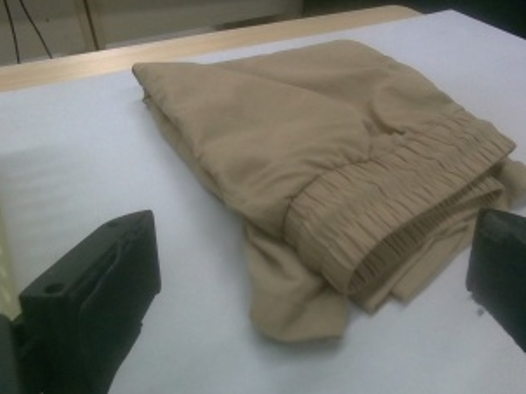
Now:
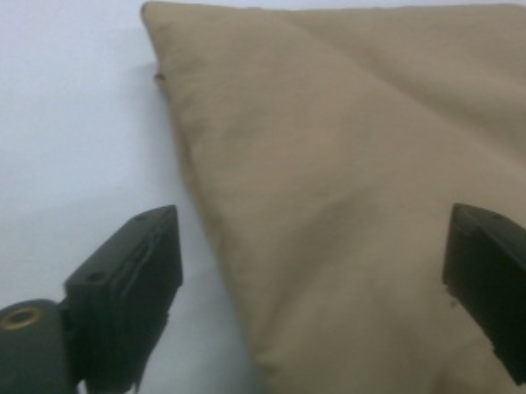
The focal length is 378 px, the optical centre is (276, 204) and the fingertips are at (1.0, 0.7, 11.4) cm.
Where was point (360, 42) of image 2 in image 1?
[249, 67]
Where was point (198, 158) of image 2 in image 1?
[174, 120]
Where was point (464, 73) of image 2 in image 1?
[309, 70]
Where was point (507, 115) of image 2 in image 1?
[332, 80]
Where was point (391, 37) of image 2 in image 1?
[268, 63]
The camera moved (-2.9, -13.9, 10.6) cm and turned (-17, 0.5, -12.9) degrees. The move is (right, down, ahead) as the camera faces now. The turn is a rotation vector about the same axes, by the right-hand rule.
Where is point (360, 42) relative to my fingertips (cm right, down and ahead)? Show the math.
Same point in image 1: (249, 67)
Lens distortion: small
Corrected for the turn = (249, 67) rotated by (17, -0.5, 12.9) degrees = (292, -83)
Shift in y = -83 - 42 = -125 px
Pixels from centre = -83 - 204 = -287 px
Depth = (focal length * move down - pixels from centre * move ahead) / shift = (378 * (-13.9) - (-287) * 10.6) / (-125) = (-5254.2 - (-3042.2)) / (-125) = -2212 / (-125) = 17.7 cm
Right of the camera = (x - centre x) * depth / focal length = (360 - 276) * 17.7 / 378 = 3.9 cm
Down from the camera = (y - centre y) * depth / focal length = (42 - 204) * 17.7 / 378 = -7.6 cm
From the fingertips = (right, down, depth) - fingertips = (3.9, -7.6, 17.7) - (1.0, 0.7, 11.4) = (2.9, -8.3, 6.3) cm
Between the fingers? no
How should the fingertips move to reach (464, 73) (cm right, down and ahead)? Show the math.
Same point in image 1: (309, 70)
Lens distortion: small
Corrected for the turn = (309, 70) rotated by (17, -0.5, 12.9) degrees = (359, -61)
Shift in y = -61 - 73 = -134 px
Pixels from centre = -61 - 204 = -265 px
Depth = (focal length * move down - pixels from centre * move ahead) / shift = (378 * (-13.9) - (-265) * 10.6) / (-134) = (-5254.2 - (-2809)) / (-134) = -2445.2 / (-134) = 18.2 cm
Right of the camera = (x - centre x) * depth / focal length = (464 - 276) * 18.2 / 378 = 9.1 cm
Down from the camera = (y - centre y) * depth / focal length = (73 - 204) * 18.2 / 378 = -6.3 cm
From the fingertips = (right, down, depth) - fingertips = (9.1, -6.3, 18.2) - (1.0, 0.7, 11.4) = (8.1, -7.0, 6.8) cm
Between the fingers? no
